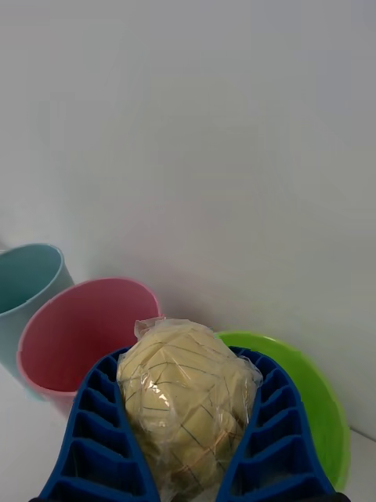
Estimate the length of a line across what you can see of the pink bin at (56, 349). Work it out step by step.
Physical size ≈ 16.3 cm
Edge pixels: (30, 386), (130, 279)
Size in the image = √((130 - 30)² + (386 - 279)²) = 146 px
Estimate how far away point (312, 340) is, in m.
0.40
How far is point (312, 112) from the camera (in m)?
0.26
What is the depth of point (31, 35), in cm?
40.8
